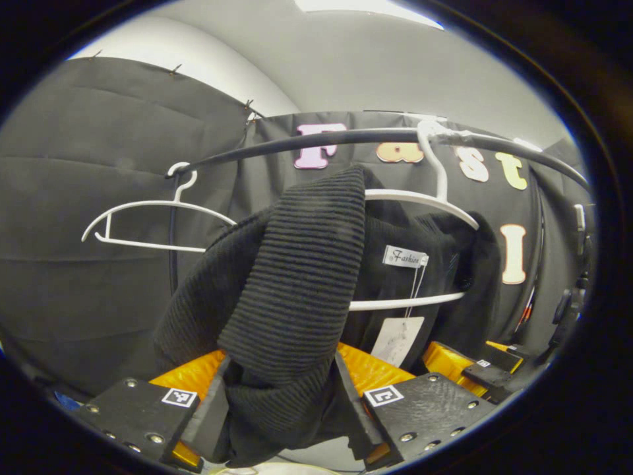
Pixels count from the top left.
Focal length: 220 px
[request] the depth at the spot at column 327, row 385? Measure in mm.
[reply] about 91 mm
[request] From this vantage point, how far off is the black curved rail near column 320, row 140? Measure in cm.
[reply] about 23.4 cm
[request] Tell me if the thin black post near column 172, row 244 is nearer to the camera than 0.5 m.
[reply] yes
